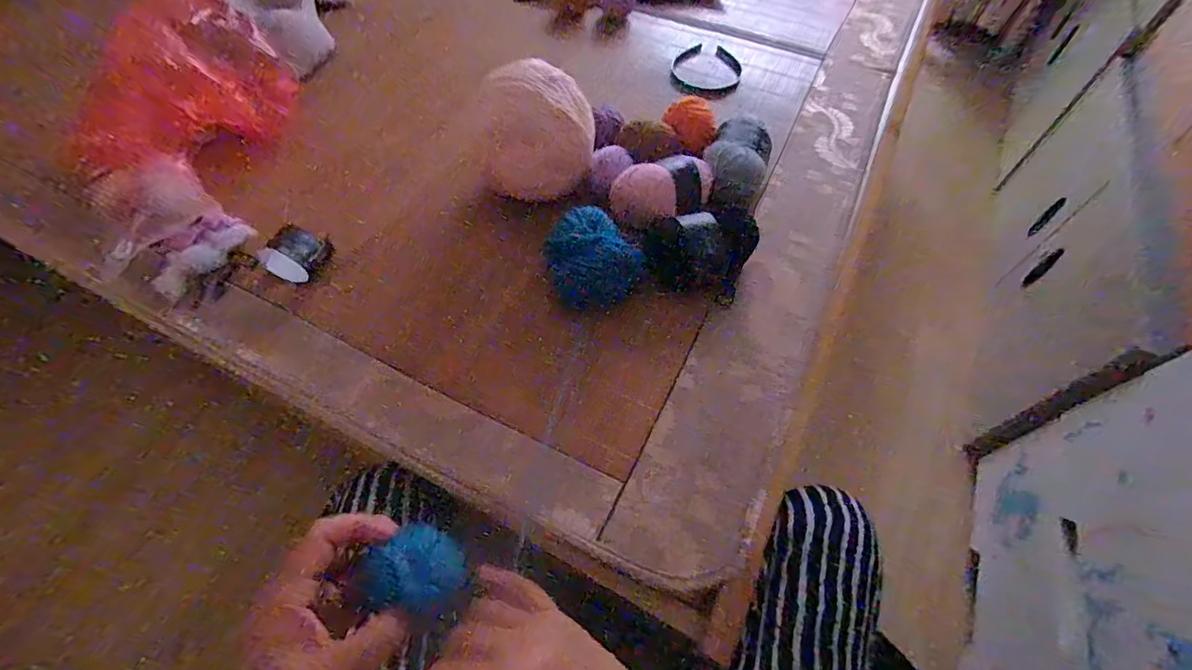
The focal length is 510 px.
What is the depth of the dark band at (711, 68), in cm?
83.0
